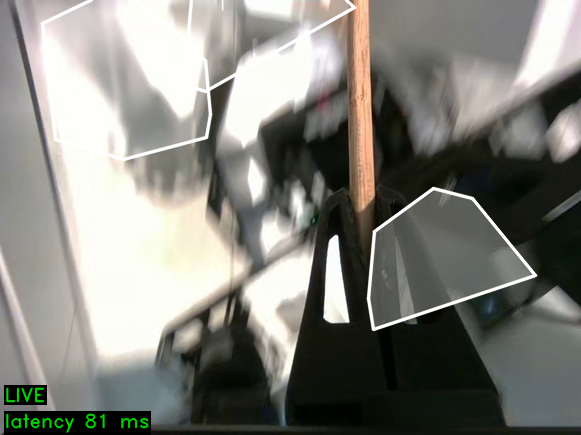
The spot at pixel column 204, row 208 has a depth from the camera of 1.03 m.
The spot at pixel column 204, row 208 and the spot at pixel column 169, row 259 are 0.17 m apart.
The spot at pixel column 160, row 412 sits 1.32 m from the camera.
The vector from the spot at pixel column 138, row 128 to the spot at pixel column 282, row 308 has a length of 0.60 m.
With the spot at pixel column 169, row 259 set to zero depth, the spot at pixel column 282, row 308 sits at -0.57 m.
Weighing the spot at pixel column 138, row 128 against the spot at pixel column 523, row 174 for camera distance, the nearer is the spot at pixel column 523, row 174.
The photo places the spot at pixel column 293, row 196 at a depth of 0.82 m.
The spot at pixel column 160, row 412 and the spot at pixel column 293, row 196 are 0.96 m apart.
